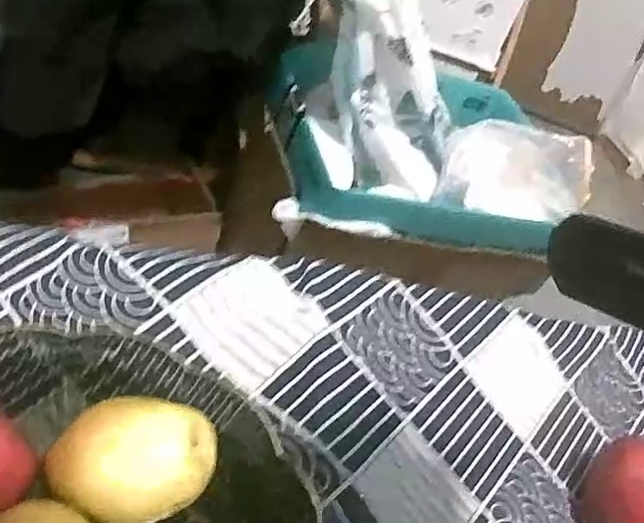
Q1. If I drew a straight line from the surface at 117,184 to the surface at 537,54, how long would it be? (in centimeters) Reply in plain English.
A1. From the surface at 117,184 to the surface at 537,54 it is 147.4 centimeters.

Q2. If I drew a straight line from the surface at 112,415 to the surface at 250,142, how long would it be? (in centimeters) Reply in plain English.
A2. From the surface at 112,415 to the surface at 250,142 it is 49.4 centimeters.

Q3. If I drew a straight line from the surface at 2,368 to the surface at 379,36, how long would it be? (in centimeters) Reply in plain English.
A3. From the surface at 2,368 to the surface at 379,36 it is 45.1 centimeters.

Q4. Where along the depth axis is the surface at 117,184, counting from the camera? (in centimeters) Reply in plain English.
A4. In this image, the depth of the surface at 117,184 is roughly 77.6 centimeters.

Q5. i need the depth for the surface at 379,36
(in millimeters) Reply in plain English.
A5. In camera coordinates, the surface at 379,36 has a depth of 565 millimeters.

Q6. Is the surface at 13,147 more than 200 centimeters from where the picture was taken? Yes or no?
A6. No.

